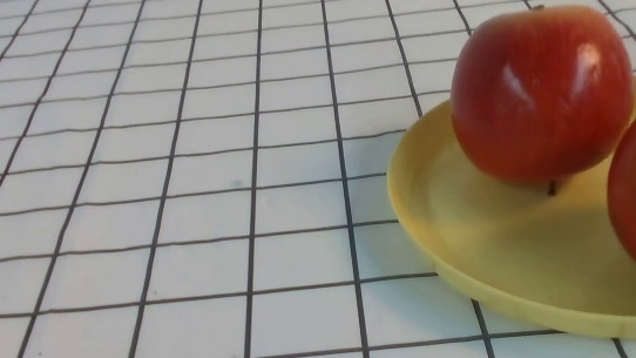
Horizontal centring requires the yellow plate located at x=539, y=257 to move toward the left.
For the yellow plate located at x=539, y=257 versus the apple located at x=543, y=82 in the camera frame, the vertical direction is down.
Answer: to be horizontally centred in the photo, the apple moves left.
